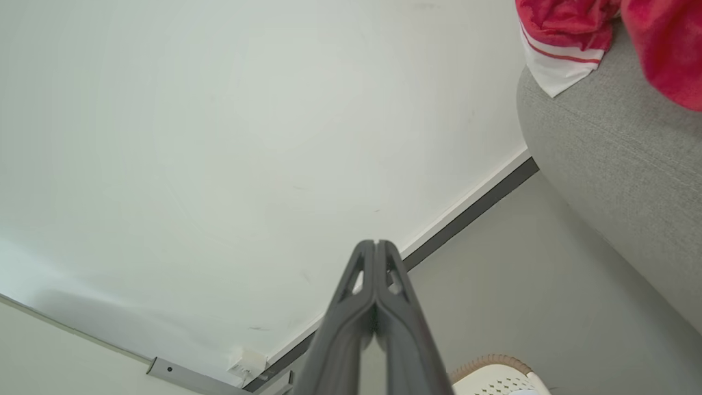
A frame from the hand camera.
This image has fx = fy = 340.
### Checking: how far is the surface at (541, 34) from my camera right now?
Around 28.9 centimeters

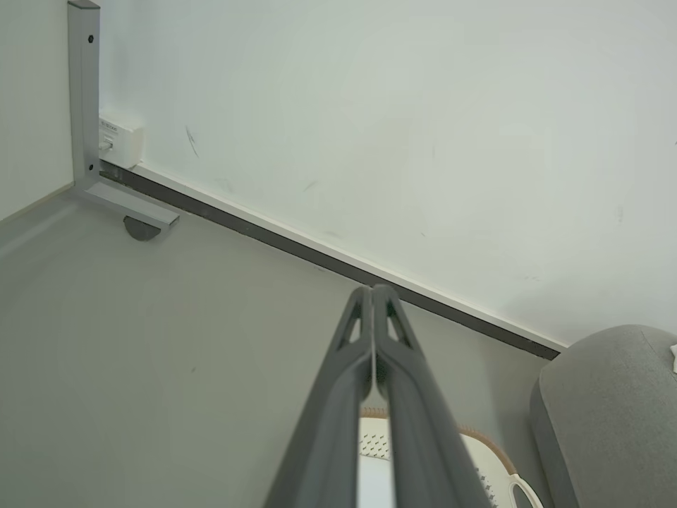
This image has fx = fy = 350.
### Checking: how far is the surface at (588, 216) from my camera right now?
Around 69.9 centimeters

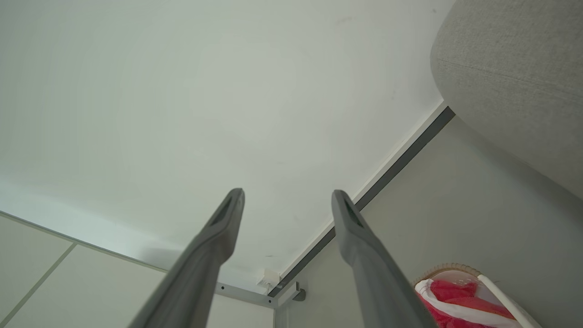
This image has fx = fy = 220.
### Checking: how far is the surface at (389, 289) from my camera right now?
Around 6.4 centimeters

